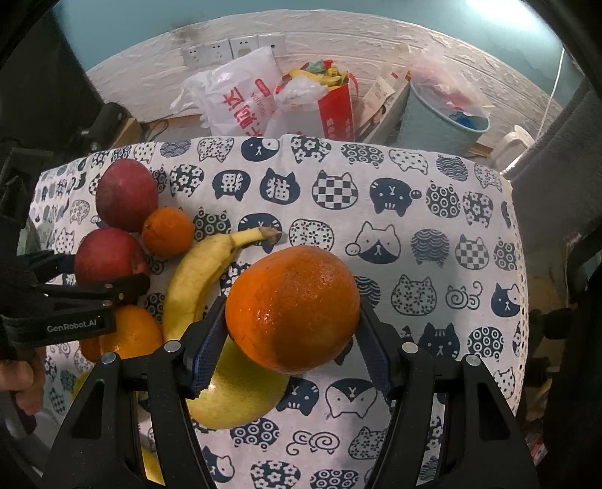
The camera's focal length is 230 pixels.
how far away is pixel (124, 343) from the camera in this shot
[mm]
125 mm, roughly.
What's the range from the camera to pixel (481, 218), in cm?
Approximately 17.7 cm.
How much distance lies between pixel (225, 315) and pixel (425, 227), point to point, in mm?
I get 183 mm.
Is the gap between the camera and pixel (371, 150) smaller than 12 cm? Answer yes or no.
No.
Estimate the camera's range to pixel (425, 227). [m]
Roughly 0.188 m from the viewpoint.
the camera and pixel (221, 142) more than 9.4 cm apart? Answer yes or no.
Yes.
